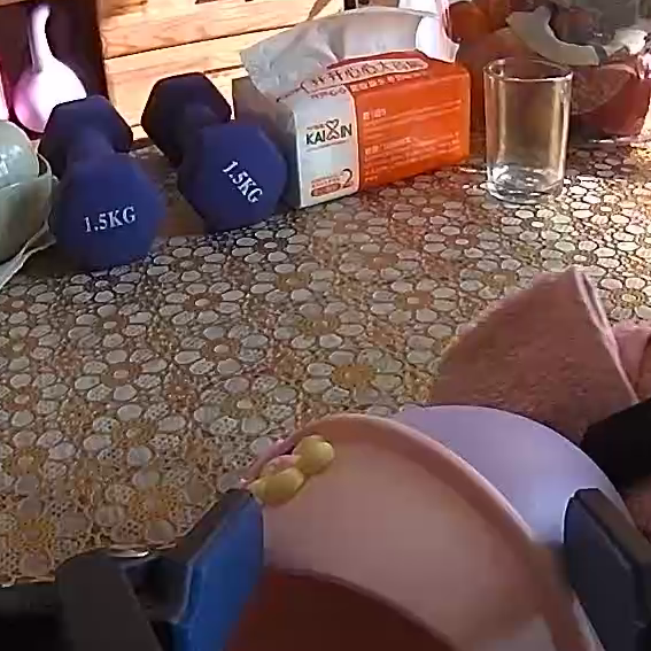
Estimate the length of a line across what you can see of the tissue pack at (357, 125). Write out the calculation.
Real size ≈ 8.2 cm
Edge pixels: (346, 59), (368, 189)
Apparent size = √((368 − 346)² + (189 − 59)²) = 132 px
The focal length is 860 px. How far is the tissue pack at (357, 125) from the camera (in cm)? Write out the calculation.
Depth = focal length × real size / apparent size = 860 × 8.2 / 132 = 53.4 cm
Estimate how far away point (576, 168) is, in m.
0.565
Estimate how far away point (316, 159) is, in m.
0.499
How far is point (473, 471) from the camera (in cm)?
15.6
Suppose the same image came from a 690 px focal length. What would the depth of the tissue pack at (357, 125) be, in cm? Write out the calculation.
Depth = focal length × real size / apparent size = 690 × 8.2 / 132 = 42.9 cm
